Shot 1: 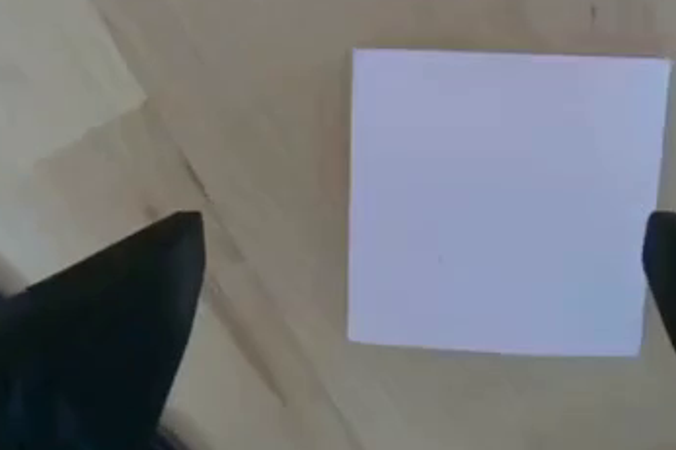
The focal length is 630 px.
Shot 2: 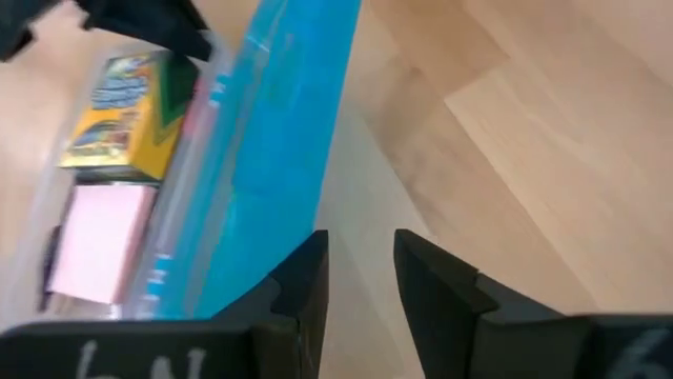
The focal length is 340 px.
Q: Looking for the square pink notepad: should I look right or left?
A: left
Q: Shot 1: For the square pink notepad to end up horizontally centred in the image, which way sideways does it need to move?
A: left
